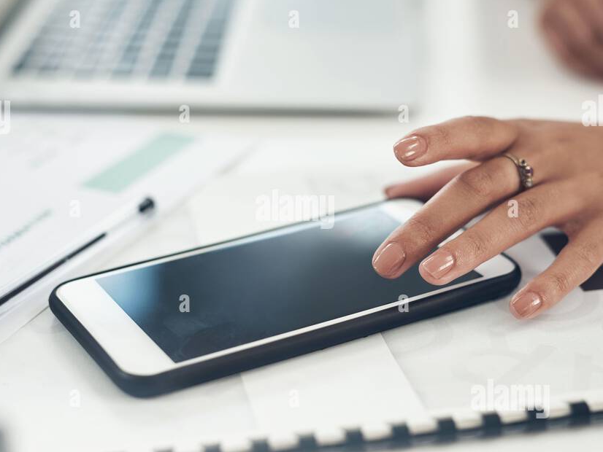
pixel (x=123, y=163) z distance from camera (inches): 19.3
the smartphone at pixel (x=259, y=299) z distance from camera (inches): 15.0
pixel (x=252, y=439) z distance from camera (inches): 13.4
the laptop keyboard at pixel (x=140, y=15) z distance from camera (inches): 24.3
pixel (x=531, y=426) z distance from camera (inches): 13.8
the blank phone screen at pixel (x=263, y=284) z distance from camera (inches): 15.2
